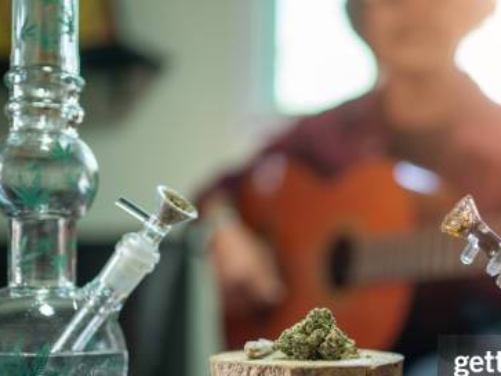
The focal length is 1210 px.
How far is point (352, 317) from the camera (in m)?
1.806
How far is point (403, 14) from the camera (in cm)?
186.1
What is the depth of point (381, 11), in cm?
188.3
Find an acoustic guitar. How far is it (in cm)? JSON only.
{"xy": [363, 246], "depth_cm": 183.0}
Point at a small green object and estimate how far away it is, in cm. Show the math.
Pixel: (316, 339)
Edge pixels: (279, 336), (355, 342)
Apparent size = sqrt((355 - 279)^2 + (342 - 336)^2) = 76 px
True size ≈ 4.6 cm
Distance = focal length * true size / apparent size = 1210 * 4.6 / 76 = 73.2 cm
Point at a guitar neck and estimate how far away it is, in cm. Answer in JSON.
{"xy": [445, 249], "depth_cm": 175.2}
